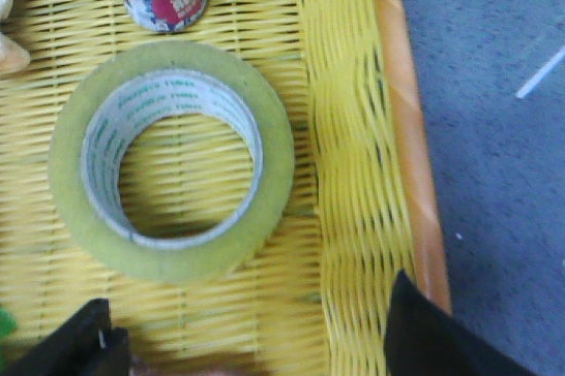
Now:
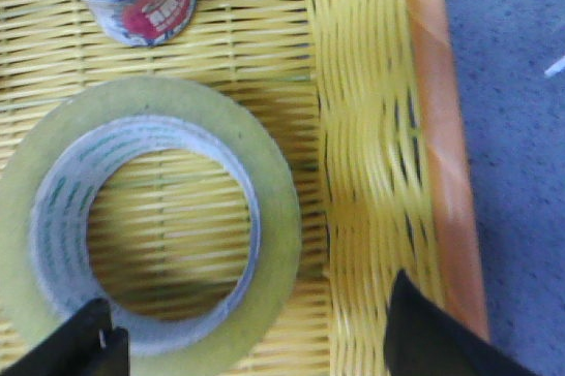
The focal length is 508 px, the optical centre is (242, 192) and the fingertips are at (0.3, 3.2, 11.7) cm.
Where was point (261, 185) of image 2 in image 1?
[262, 121]
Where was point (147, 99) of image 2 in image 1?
[173, 57]
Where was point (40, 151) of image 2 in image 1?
[89, 96]
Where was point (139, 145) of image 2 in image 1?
[163, 104]
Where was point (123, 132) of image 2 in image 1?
[153, 85]
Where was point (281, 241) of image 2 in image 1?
[279, 162]
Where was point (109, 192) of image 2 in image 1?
[136, 149]
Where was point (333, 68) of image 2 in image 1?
[318, 46]
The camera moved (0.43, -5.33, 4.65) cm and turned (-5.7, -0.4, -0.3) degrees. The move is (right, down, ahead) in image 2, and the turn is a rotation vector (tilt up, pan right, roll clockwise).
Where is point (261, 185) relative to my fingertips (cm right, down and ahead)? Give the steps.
In image 1: (262, 121)
Lens distortion: small
Corrected for the turn = (262, 121) rotated by (5.7, 0.4, 0.3) degrees = (266, 69)
Disparity in y = 69 - 185 = -116 px
Pixels from centre = 69 - 192 = -123 px
Depth = (focal length · move down - pixels from centre · move ahead) / disparity = (508 · (-5.33) - (-123) · 4.65) / (-116) = (-2707.64 - (-571.95)) / (-116) = -2135.69 / (-116) = 18.4 cm
Right of the camera = (x - centre x) · depth / focal length = (261 - 242) · 18.4 / 508 = 0.7 cm
Down from the camera = (y - centre y) · depth / focal length = (185 - 192) · 18.4 / 508 = -0.3 cm
From the fingertips = (right, down, depth) - fingertips = (0.7, -0.3, 18.4) - (0.3, 3.2, 11.7) = (0.4, -3.5, 6.7) cm
Is that point where the fingertips would close? no
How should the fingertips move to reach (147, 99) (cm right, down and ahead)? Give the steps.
In image 1: (173, 57)
Lens distortion: small
Corrected for the turn = (173, 57) rotated by (5.7, 0.4, 0.3) degrees = (175, 1)
Disparity in y = 1 - 99 = -98 px
Pixels from centre = 1 - 192 = -191 px
Depth = (focal length · move down - pixels from centre · move ahead) / disparity = (508 · (-5.33) - (-191) · 4.65) / (-98) = (-2707.64 - (-888.15)) / (-98) = -1819.49 / (-98) = 18.6 cm
Right of the camera = (x - centre x) · depth / focal length = (147 - 242) · 18.6 / 508 = -3.5 cm
Down from the camera = (y - centre y) · depth / focal length = (99 - 192) · 18.6 / 508 = -3.4 cm
From the fingertips = (right, down, depth) - fingertips = (-3.5, -3.4, 18.6) - (0.3, 3.2, 11.7) = (-3.8, -6.6, 6.9) cm
Is that point where the fingertips would close? no
